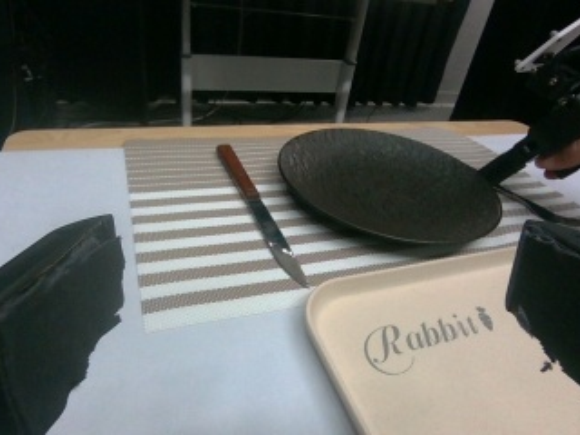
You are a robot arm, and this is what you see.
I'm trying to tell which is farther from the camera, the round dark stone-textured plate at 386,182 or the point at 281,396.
the round dark stone-textured plate at 386,182
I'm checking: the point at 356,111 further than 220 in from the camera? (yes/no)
no
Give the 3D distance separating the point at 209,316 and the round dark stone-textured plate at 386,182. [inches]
approx. 9.3 in
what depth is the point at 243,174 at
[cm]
approx. 36.5 cm
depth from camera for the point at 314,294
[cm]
approx. 24.4 cm
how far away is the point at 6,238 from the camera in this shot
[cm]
approx. 26.5 cm
